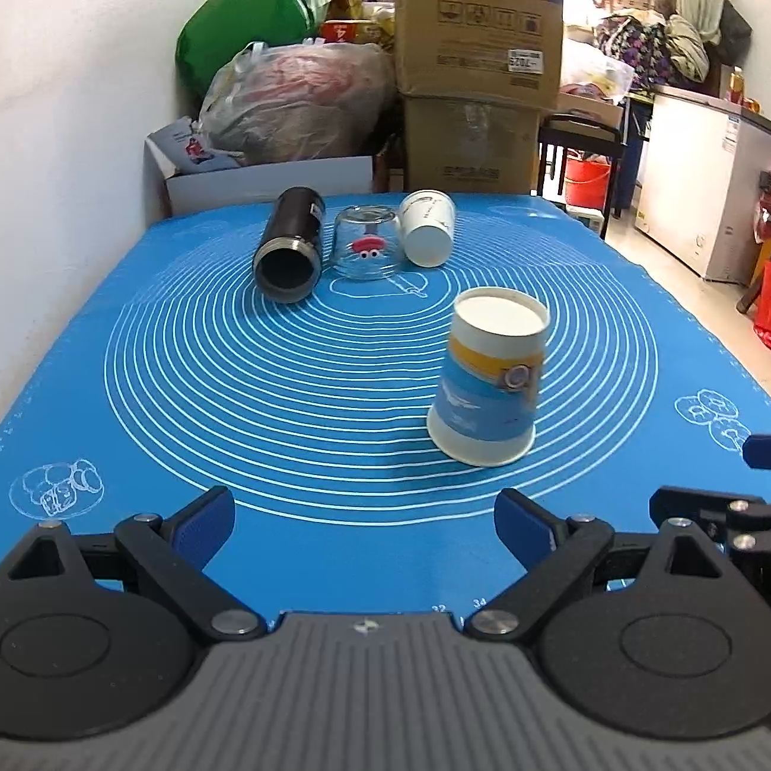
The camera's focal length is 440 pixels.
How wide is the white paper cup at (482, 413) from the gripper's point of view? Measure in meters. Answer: Approximately 0.052 meters.
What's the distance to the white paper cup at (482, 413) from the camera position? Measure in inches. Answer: Its depth is about 9.0 inches.
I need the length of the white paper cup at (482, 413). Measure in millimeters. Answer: It's 101 millimeters long.
